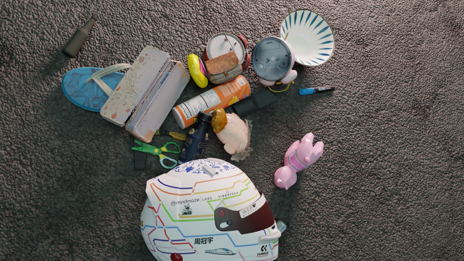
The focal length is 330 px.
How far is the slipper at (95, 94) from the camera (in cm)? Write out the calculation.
Opposite edges: (61, 81), (120, 81)
Physical size across the view ≈ 15.0 cm
Apparent size = 120 − 61 = 59 px
Depth = focal length × physical size ÷ apparent size = 330 × 15.0 ÷ 59 = 83.9 cm
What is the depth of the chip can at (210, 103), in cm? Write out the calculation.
Opposite edges: (175, 119), (248, 83)
Physical size across the view ≈ 21.7 cm
Apparent size = √((248 − 175)² + (119 − 83)²) = 81 px
Depth = focal length × physical size ÷ apparent size = 330 × 21.7 ÷ 81 = 88.4 cm
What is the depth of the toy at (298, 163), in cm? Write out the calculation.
Opposite edges: (320, 141), (276, 185)
Physical size across the view ≈ 17.0 cm
Apparent size = √((320 − 276)² + (185 − 141)²) = 62 px
Depth = focal length × physical size ÷ apparent size = 330 × 17.0 ÷ 62 = 90.5 cm
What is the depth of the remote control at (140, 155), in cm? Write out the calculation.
Opposite edges: (136, 142), (136, 170)
Physical size across the view ≈ 7.2 cm
Apparent size = 170 − 142 = 28 px
Depth = focal length × physical size ÷ apparent size = 330 × 7.2 ÷ 28 = 84.9 cm
